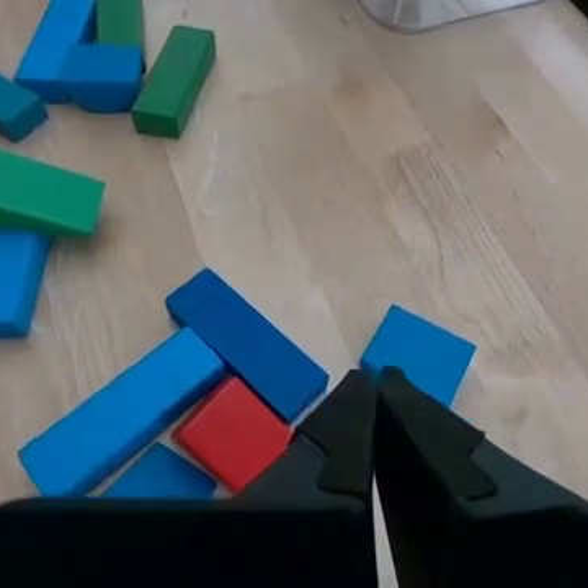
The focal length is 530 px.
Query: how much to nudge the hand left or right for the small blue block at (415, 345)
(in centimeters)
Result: 2.5 cm to the right
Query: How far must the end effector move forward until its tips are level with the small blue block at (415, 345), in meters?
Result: 0.095 m
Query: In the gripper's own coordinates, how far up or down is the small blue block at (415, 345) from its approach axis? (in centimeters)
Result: 3.6 cm down
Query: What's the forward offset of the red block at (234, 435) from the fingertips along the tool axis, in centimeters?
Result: 6.2 cm
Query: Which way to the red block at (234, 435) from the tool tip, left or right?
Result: Left
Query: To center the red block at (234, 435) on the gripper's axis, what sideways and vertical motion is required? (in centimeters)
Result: 4.3 cm to the left, 5.5 cm down
